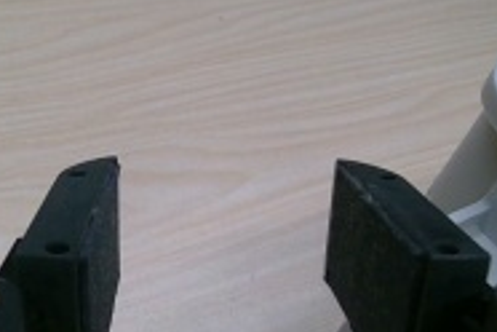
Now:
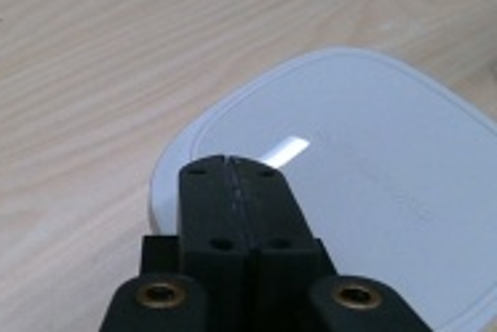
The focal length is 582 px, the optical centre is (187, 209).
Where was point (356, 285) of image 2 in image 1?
on the gripper
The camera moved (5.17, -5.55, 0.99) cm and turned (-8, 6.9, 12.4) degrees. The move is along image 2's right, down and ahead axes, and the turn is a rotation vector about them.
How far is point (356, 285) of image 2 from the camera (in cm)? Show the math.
In image 1: it moves with the camera, so can't triangulate
Depth ≈ 7.1 cm
